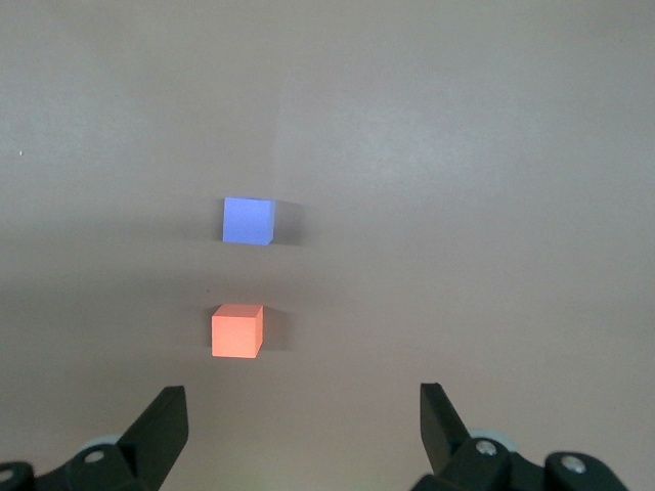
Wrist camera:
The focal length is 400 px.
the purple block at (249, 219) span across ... 0.068 metres.
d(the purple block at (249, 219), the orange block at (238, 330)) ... 0.160 metres.
